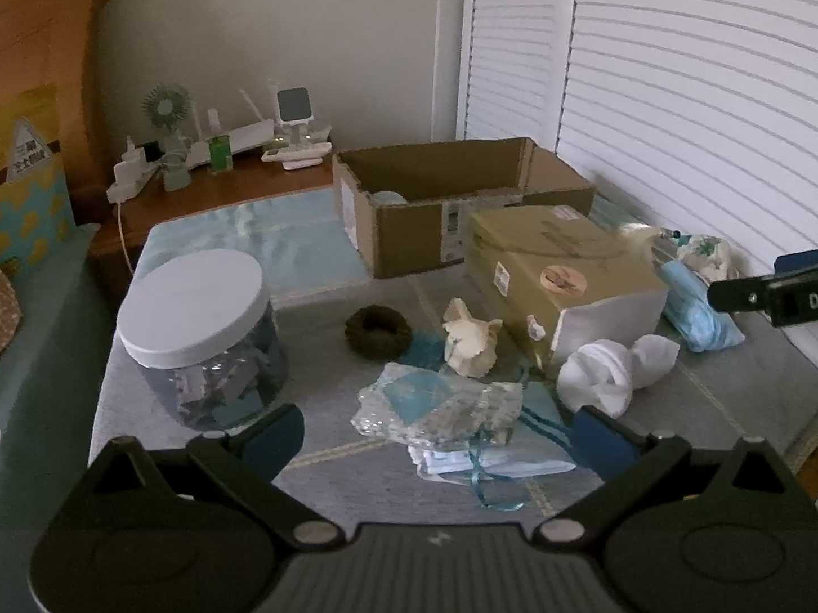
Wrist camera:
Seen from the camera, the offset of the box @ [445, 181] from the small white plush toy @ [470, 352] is 1 centimetre to the left, 17 centimetres up and 21 centimetres forward.
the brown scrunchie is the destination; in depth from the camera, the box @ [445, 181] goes closer
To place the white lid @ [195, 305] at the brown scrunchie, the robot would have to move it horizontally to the right in the image.
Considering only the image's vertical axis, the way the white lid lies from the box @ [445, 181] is down.
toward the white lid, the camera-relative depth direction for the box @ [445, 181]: closer
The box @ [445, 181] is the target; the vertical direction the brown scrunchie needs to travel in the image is up.
